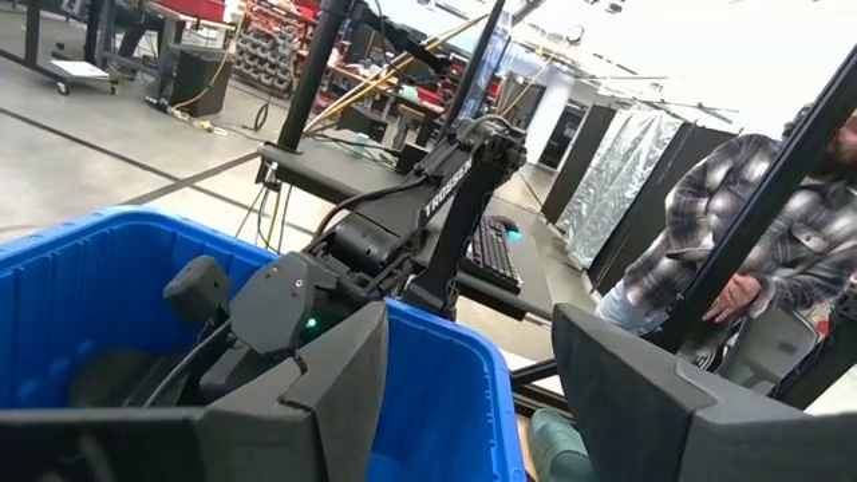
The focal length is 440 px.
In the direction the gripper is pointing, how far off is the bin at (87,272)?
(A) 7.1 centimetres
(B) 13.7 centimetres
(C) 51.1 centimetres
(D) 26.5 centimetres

(D) 26.5 centimetres

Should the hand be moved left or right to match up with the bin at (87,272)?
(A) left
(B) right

(A) left

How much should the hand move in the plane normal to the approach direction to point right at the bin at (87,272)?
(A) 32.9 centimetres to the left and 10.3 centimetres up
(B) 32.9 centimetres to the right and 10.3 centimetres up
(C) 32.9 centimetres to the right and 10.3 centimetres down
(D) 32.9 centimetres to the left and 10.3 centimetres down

(D) 32.9 centimetres to the left and 10.3 centimetres down

